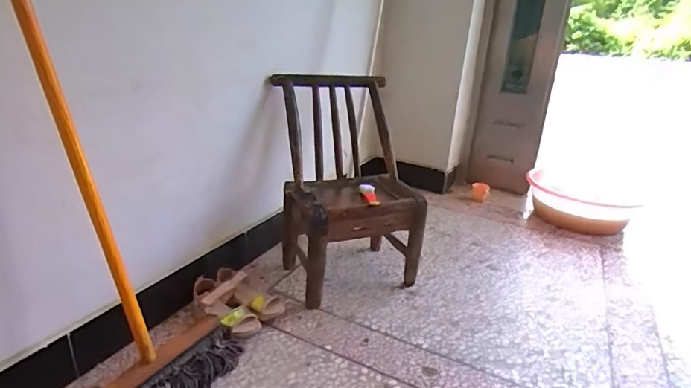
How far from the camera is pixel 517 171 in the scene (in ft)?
7.553

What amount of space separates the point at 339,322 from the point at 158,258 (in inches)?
24.02

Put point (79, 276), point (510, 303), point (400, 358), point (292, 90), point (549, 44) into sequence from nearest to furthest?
1. point (79, 276)
2. point (400, 358)
3. point (510, 303)
4. point (292, 90)
5. point (549, 44)

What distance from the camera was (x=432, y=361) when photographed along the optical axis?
110.6cm

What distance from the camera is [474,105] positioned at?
7.451 feet

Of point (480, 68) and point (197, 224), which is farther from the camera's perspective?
point (480, 68)

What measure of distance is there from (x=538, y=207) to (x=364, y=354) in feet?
4.249

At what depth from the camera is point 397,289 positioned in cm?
138.9

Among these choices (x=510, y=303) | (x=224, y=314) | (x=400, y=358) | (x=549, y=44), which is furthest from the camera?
(x=549, y=44)

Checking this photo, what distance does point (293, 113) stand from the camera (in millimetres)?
1546

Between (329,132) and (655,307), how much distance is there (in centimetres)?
121.2

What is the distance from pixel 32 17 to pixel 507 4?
7.058 ft

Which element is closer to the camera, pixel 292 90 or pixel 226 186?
pixel 226 186

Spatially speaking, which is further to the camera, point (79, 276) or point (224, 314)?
point (224, 314)

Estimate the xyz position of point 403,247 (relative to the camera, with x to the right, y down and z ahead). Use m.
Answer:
(0.189, 0.177, 1.437)

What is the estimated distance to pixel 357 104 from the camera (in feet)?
5.238

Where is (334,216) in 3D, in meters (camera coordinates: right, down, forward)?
(-0.030, 0.063, 1.214)

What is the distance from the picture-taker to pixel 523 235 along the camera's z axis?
1832 millimetres

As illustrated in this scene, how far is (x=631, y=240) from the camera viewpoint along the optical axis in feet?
6.145

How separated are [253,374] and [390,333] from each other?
14.86 inches

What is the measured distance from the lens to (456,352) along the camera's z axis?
1138mm

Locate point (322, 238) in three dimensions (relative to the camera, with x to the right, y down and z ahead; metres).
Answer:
(-0.065, 0.123, 1.220)

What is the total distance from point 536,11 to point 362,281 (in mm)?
1628
